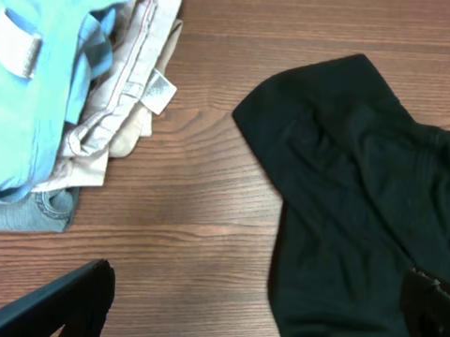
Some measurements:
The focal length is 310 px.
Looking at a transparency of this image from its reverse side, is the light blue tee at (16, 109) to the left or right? right
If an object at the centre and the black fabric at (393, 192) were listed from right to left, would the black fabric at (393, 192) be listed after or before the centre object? before
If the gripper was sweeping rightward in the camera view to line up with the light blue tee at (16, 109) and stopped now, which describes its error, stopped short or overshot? overshot
